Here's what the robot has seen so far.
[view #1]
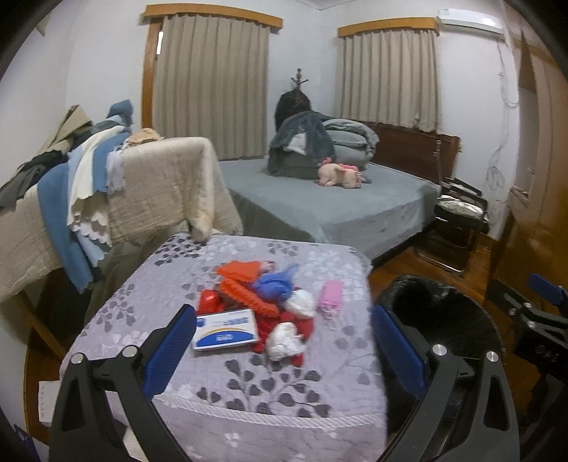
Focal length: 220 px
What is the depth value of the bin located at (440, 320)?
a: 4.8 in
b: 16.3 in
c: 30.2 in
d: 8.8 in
b
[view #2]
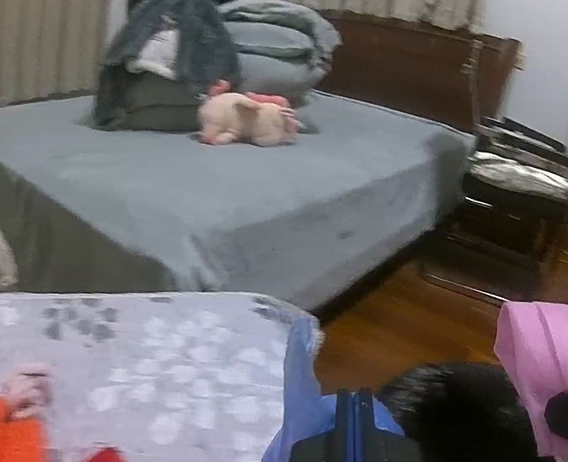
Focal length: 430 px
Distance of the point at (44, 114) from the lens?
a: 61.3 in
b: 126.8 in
a
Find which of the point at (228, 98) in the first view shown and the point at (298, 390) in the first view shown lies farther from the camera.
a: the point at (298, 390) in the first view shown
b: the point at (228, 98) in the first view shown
b
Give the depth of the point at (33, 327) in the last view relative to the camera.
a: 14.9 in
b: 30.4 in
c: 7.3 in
a
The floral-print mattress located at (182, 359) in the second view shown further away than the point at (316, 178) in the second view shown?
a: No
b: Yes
a
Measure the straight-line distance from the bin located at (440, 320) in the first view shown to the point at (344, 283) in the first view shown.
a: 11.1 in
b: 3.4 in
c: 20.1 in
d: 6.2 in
a
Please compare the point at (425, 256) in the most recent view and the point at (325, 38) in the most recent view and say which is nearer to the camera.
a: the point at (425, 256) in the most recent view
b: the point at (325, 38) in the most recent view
b
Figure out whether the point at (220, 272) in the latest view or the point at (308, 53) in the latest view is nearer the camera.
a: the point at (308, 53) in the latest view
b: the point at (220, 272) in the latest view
b
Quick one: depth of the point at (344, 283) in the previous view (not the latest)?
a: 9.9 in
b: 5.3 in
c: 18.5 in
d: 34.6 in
c
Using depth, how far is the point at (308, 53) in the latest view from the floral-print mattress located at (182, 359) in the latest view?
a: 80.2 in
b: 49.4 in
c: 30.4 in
b
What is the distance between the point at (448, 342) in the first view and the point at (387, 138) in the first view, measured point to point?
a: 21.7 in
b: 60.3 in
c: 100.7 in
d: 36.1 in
c
